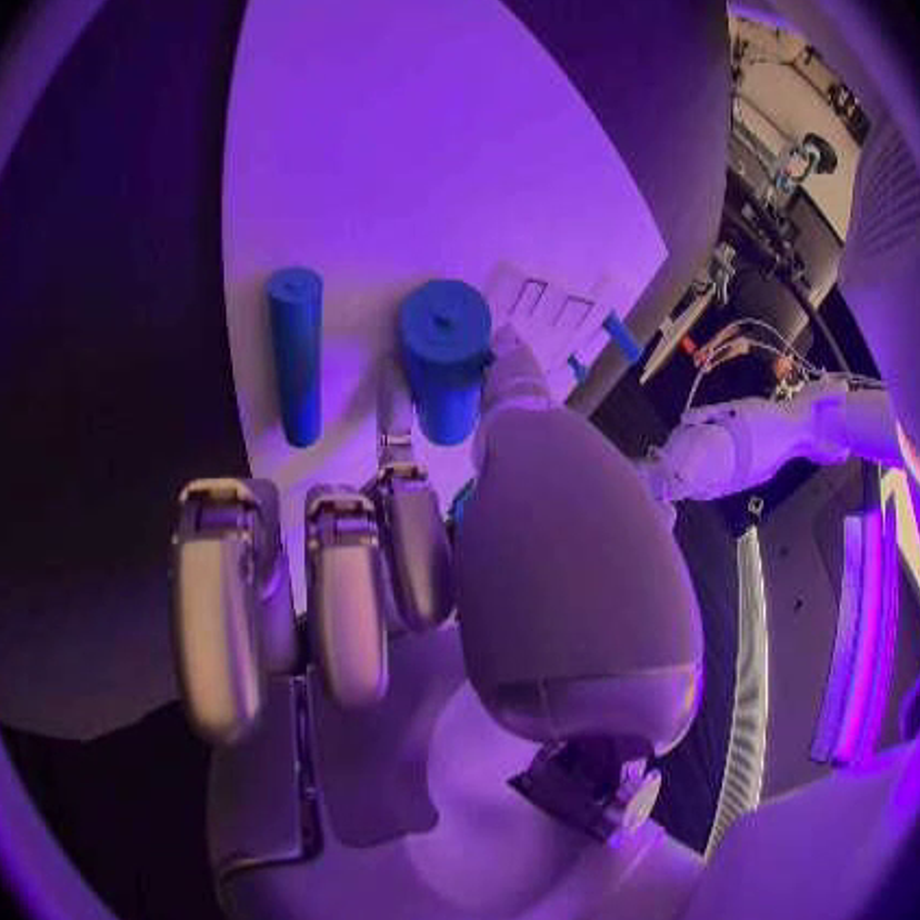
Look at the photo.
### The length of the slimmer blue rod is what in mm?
48 millimeters

